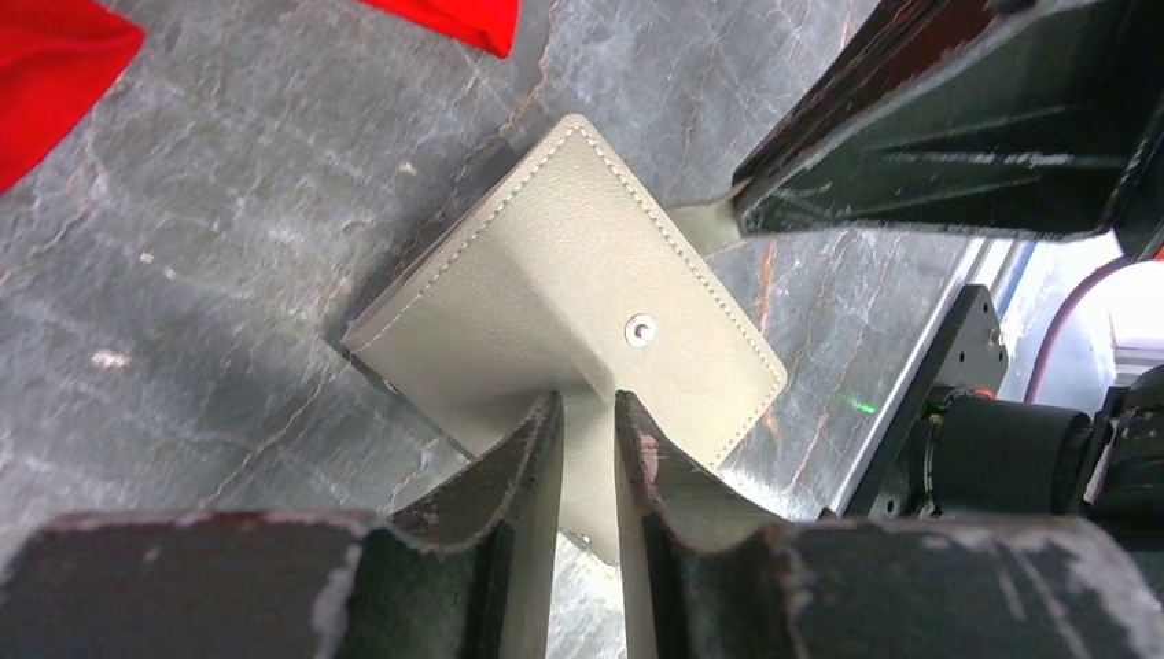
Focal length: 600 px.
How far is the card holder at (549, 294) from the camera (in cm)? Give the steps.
Real span: about 7.6 cm
Edge pixels: (473, 454), (691, 244)
Span in the image = sqrt((691 - 473)^2 + (454 - 244)^2) = 303 px
Distance = focal length * real span / span in the image = 600 * 7.6 / 303 = 15.0 cm
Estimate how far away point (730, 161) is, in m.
0.21
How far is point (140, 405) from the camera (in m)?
0.12
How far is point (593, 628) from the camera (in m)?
0.19
